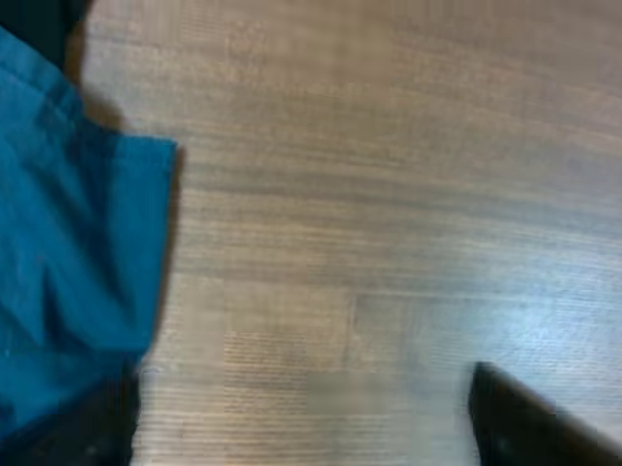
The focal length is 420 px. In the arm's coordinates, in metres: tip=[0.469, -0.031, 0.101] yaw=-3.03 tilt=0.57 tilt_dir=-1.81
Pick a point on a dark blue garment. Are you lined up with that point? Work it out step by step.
Dark blue garment: pixel (31, 194)
Spot straight below the gripper: (254, 319)
Offset right in the image ≈ -0.089 m
Offset up in the image ≈ 0.052 m
Image right, in the arm's axes = (cos(yaw), sin(yaw)) = (cos(-3.03), sin(-3.03)) = (-0.994, -0.111)
Image up, in the arm's axes = (-sin(yaw), cos(yaw)) = (0.111, -0.994)
Move = offset right · image right + offset up · image up = -0.089 · (-0.994, -0.111) + 0.052 · (0.111, -0.994) = (0.094, -0.042) m
Target = tip + move = (0.469, -0.031) + (0.094, -0.042) = (0.563, -0.073) m
Distance to move = √(0.094² + (-0.042)²) = 0.103 m
Lined up (within 0.02 m)? 0.103 ≥ 0.02, so no
